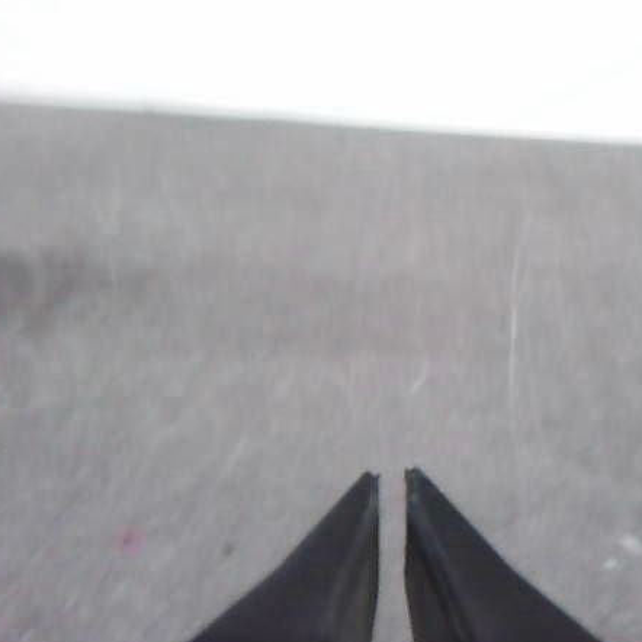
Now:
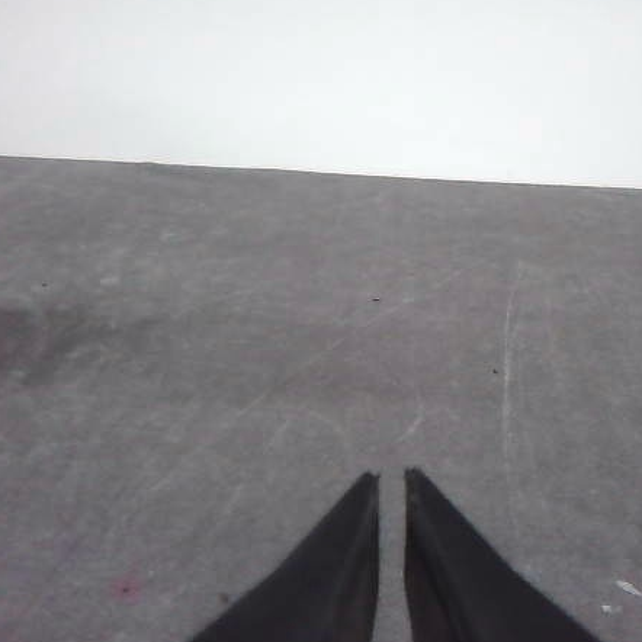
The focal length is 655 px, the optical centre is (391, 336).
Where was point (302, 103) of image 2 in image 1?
[306, 48]
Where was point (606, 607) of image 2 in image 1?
[610, 564]
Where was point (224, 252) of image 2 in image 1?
[226, 202]
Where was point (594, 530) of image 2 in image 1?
[599, 487]
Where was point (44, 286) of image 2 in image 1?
[42, 235]
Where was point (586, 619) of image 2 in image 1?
[589, 575]
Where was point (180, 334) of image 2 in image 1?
[182, 286]
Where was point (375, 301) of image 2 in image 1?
[380, 254]
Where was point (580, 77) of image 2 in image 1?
[595, 23]
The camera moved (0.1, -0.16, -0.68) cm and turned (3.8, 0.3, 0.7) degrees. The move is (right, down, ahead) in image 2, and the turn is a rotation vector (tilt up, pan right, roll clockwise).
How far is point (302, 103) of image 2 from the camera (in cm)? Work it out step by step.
Same point in image 1: (306, 48)
Lens distortion: small
With the camera's turn undone = (306, 48) rotated by (-3.8, -0.3, -0.7) degrees = (302, 99)
Shift in y = 99 − 103 = -4 px, too small to triangulate
Estimated depth ≈ 67.3 cm
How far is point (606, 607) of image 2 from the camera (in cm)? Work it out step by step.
Same point in image 1: (610, 564)
Lens distortion: small
With the camera's turn undone = (610, 564) rotated by (-3.8, -0.3, -0.7) degrees = (615, 611)
Shift in x = 615 − 606 = 9 px, too small to triangulate
Estimated depth ≈ 25.3 cm
